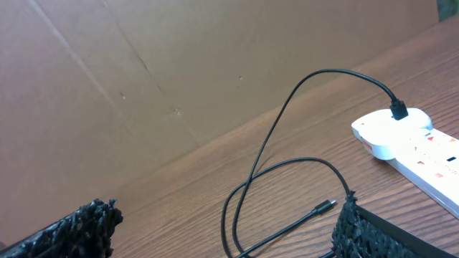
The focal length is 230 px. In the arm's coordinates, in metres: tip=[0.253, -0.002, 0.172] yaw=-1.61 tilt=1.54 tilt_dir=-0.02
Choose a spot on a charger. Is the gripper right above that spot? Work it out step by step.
Charger: at (384, 132)
Spot straight below the gripper: below the image
Gap right in the image ≈ 0.136 m
Gap up in the image ≈ 0.176 m
Image right, in the arm's axes = (cos(yaw), sin(yaw)) = (cos(-1.61), sin(-1.61)) = (-0.039, -0.999)
Image up, in the arm's axes = (-sin(yaw), cos(yaw)) = (0.999, -0.039)
Move = gap right * image right + gap up * image up = 0.136 * (-0.039, -0.999) + 0.176 * (0.999, -0.039) = (0.171, -0.143) m
New position = tip + move = (0.253, -0.002) + (0.171, -0.143) = (0.424, -0.145) m
Length of the move = sqrt(0.171^2 + (-0.143)^2) = 0.223 m
Lined up (within 0.02 m)? 0.223 >= 0.02, so no
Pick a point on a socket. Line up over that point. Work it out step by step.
Socket: at (412, 147)
Spot straight below the gripper: below the image
Gap right in the image ≈ 0.154 m
Gap up in the image ≈ 0.161 m
Image right, in the arm's axes = (cos(yaw), sin(yaw)) = (cos(-1.61), sin(-1.61)) = (-0.039, -0.999)
Image up, in the arm's axes = (-sin(yaw), cos(yaw)) = (0.999, -0.039)
Move = gap right * image right + gap up * image up = 0.154 * (-0.039, -0.999) + 0.161 * (0.999, -0.039) = (0.155, -0.160) m
New position = tip + move = (0.253, -0.002) + (0.155, -0.160) = (0.408, -0.162) m
Length of the move = sqrt(0.155^2 + (-0.160)^2) = 0.223 m
Lined up before the move (within 0.02 m)? 0.223 >= 0.02, so no
